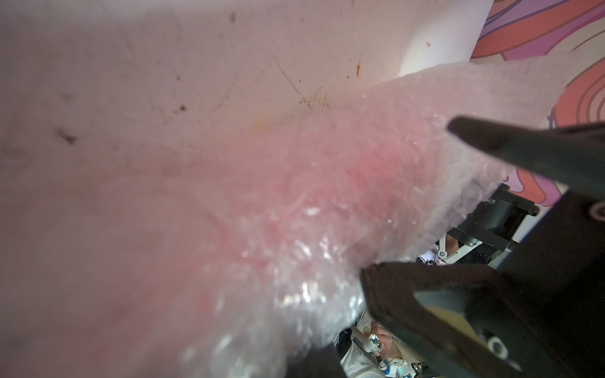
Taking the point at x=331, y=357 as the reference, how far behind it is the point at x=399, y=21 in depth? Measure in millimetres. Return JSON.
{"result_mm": 72}

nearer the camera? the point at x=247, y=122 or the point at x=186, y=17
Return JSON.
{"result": "point at x=186, y=17"}

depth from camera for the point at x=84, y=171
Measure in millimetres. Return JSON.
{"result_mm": 49}

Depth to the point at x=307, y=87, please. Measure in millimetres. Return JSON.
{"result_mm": 95}

